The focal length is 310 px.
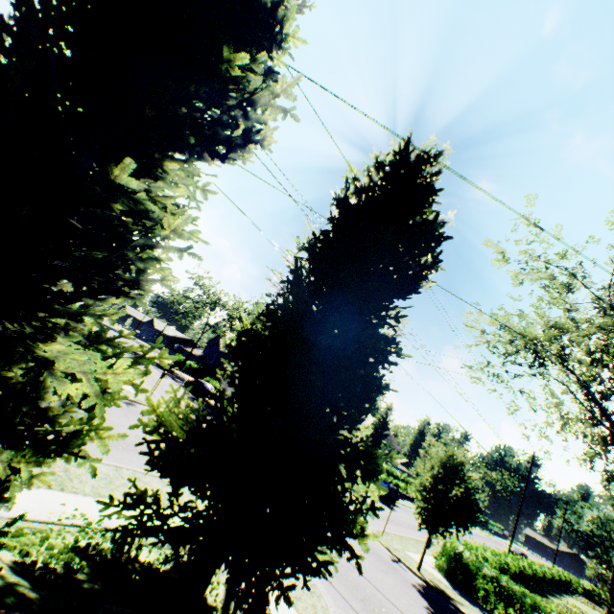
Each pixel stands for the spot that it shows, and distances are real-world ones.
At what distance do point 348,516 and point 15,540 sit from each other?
5467 mm

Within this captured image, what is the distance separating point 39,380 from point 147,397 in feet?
9.26

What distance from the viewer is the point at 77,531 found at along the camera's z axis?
5898mm

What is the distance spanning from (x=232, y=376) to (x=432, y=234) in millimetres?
6620

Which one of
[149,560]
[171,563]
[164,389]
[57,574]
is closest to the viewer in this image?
[57,574]

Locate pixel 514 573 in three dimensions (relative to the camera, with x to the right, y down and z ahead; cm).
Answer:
(1741, 2232, 2573)

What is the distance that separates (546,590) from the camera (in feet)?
108

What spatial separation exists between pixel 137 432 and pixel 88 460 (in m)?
10.7

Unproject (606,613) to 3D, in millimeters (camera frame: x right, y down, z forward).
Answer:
(14320, 14641, 14664)

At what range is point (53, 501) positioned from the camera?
6.38 metres

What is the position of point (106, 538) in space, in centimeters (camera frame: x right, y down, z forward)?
(-391, 451, 597)

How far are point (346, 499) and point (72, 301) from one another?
6.37m

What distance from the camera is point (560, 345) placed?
803 inches

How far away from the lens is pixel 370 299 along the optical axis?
23.8 ft

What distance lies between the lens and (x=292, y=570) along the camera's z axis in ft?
14.5

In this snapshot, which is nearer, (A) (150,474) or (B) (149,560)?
(B) (149,560)

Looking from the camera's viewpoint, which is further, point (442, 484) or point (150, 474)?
point (442, 484)

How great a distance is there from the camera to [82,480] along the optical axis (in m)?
7.61

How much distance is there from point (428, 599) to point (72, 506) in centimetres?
1397

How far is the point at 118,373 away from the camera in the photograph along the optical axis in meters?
3.36

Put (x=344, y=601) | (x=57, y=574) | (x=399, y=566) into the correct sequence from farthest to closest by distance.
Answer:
(x=399, y=566) > (x=344, y=601) > (x=57, y=574)

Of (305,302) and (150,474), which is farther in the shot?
(150,474)

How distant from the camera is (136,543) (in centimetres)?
653
